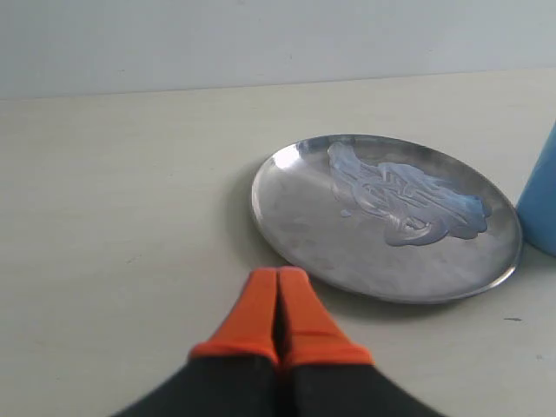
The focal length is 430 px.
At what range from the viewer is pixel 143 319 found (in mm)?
309

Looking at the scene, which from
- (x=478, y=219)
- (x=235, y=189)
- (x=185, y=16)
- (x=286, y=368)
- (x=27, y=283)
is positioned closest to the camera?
(x=286, y=368)

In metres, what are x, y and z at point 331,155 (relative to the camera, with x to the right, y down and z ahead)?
(0.063, -0.038, 0.488)

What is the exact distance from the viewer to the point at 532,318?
0.325 meters

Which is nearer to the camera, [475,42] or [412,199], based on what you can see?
[412,199]

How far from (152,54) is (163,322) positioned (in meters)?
0.428

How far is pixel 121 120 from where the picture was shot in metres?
0.560

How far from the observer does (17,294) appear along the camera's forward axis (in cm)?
32.3

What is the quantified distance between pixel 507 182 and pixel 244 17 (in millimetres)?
408

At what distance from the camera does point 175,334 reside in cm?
29.9

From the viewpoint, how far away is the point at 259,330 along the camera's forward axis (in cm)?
8.3

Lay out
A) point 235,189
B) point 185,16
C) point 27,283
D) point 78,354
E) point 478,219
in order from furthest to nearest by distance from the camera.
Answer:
point 185,16 → point 235,189 → point 478,219 → point 27,283 → point 78,354

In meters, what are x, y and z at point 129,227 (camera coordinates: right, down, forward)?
(-0.134, 0.035, 0.390)

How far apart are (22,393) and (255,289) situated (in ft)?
0.795

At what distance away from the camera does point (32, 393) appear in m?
0.262

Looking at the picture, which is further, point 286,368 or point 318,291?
point 318,291

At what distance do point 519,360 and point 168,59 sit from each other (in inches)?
21.61

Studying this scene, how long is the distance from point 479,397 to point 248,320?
0.251m

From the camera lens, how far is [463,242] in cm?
37.7

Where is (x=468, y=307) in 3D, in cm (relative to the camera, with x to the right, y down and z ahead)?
(14.7, 9.0, 33.1)

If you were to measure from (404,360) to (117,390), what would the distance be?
7.32 inches

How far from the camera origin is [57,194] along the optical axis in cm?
42.5

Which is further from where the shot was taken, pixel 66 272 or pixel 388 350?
pixel 66 272
